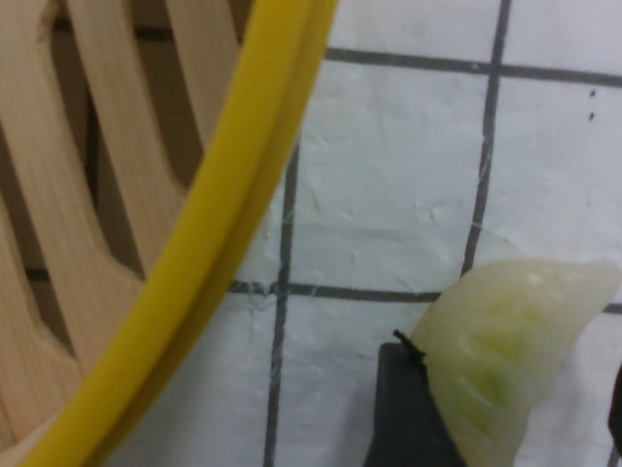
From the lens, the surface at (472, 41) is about 126 mm away.
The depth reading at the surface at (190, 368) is 129 mm.
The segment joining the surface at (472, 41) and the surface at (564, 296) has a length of 56 mm.
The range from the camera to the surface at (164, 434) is 130 mm.
